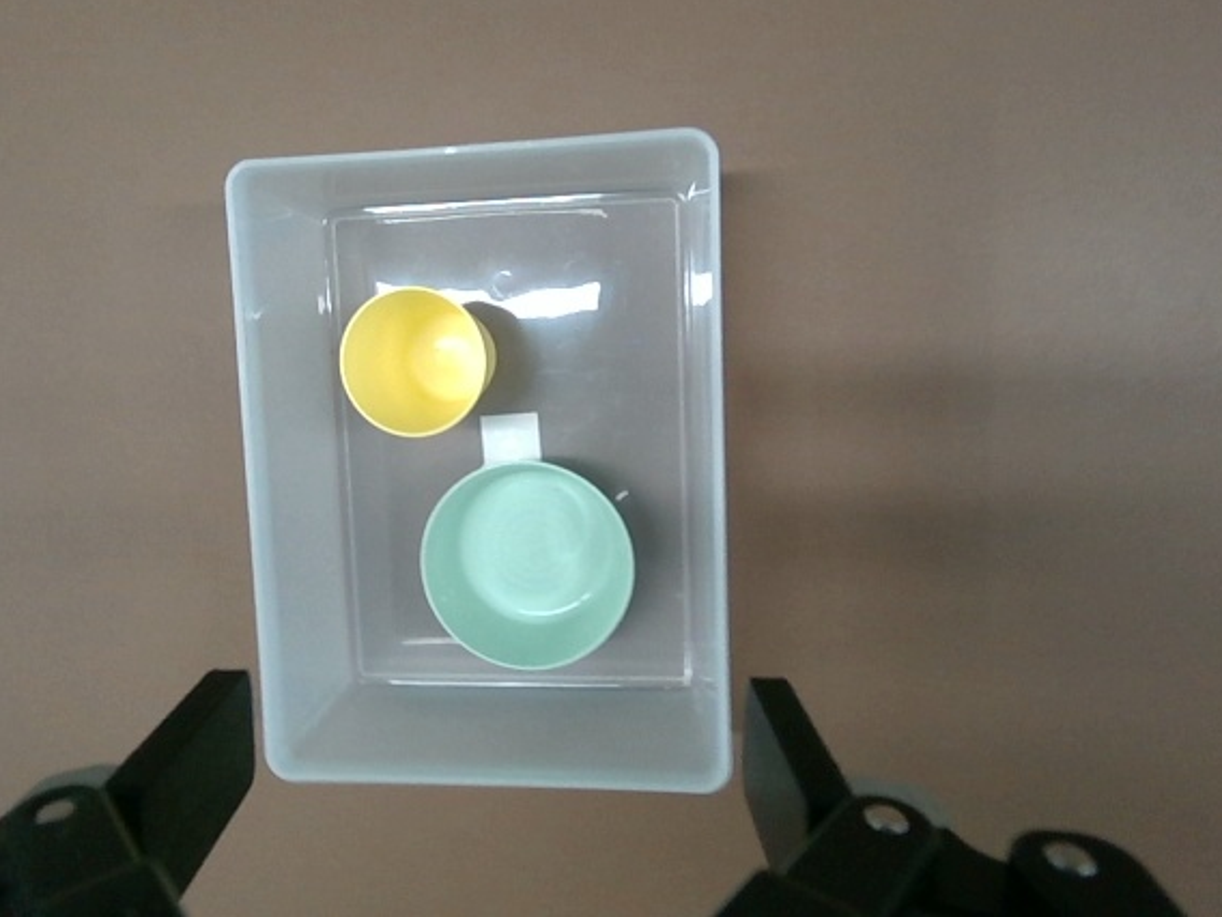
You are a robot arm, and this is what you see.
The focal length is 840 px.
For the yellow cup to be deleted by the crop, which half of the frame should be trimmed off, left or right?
Left

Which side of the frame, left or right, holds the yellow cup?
Left

